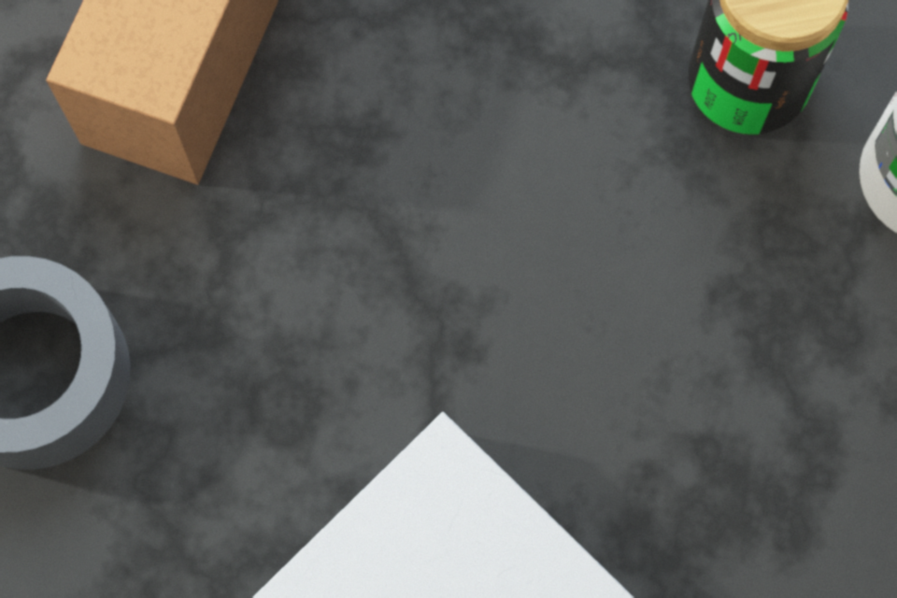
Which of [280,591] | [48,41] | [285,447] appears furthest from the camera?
[48,41]

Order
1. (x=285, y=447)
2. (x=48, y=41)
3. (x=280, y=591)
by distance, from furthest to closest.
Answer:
(x=48, y=41) → (x=285, y=447) → (x=280, y=591)

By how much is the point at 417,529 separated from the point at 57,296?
0.24 m

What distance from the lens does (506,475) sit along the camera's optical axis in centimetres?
95.6

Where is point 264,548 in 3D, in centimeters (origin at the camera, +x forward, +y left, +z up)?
(99.1, 10.4, -14.1)

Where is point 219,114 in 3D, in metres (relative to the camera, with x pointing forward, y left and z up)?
(1.046, 0.137, 0.110)

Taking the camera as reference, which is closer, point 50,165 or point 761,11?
point 761,11

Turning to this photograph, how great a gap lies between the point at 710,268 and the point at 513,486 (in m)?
0.19

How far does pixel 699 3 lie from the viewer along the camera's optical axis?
3.572 ft

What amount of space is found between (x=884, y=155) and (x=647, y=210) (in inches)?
5.59

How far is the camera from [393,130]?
1065 mm

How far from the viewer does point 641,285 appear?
1.03 m

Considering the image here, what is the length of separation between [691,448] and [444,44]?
0.955ft

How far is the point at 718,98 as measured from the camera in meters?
1.03

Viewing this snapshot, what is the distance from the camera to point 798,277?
103.6cm

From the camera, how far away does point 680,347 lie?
1.02 metres

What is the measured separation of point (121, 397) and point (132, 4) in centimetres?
22.3

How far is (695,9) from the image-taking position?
108.7cm

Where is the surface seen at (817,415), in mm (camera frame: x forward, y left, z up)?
(1012, -213, -67)

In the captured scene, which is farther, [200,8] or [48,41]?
[48,41]

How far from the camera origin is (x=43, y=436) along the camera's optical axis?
0.96 m

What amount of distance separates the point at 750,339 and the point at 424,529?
9.00 inches
